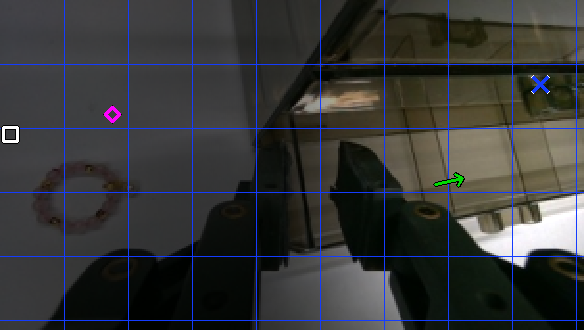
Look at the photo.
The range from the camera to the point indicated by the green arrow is 0.162 m.
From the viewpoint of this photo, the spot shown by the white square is 0.108 m away.
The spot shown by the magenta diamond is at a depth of 0.120 m.
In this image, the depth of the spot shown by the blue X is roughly 0.110 m.
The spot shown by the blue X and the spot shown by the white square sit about 0.196 m from each other.
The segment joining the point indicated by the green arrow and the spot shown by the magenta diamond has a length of 0.172 m.
